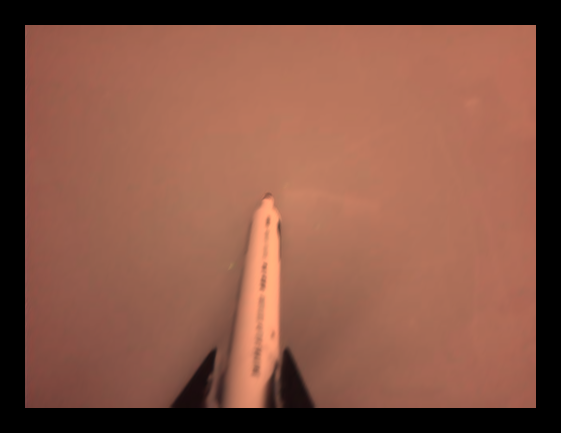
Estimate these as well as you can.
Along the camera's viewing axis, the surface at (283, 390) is 80 millimetres out.
